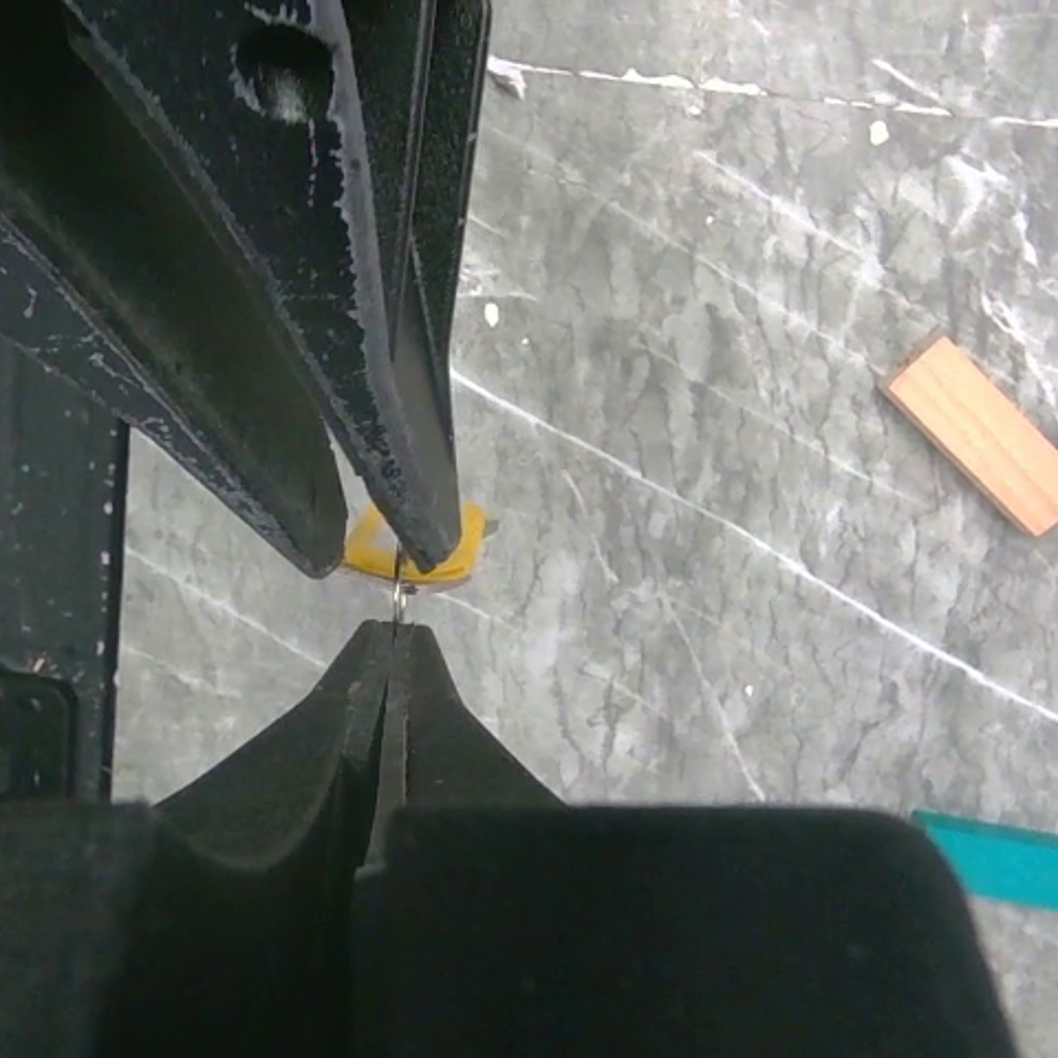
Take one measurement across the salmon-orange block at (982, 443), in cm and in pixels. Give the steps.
Real span ≈ 2.8 cm
Endpoints: (957, 468), (1019, 408)
Span in pixels = √((1019 - 957)² + (468 - 408)²) = 86 px
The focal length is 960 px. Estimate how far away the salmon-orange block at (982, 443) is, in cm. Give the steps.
Depth = focal length · real span / span in pixels = 960 · 2.8 / 86 = 31.3 cm
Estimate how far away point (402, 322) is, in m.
0.11
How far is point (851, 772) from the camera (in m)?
0.37
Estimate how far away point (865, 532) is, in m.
0.35
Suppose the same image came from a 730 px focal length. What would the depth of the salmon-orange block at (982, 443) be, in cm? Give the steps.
Depth = focal length · real span / span in pixels = 730 · 2.8 / 86 = 23.8 cm
